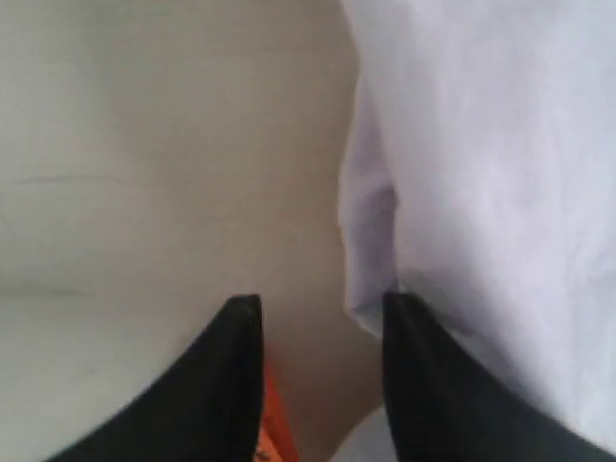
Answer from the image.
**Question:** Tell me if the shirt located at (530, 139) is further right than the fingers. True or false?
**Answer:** True.

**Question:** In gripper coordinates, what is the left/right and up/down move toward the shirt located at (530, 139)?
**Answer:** Right 4.8 cm, up 3.4 cm.

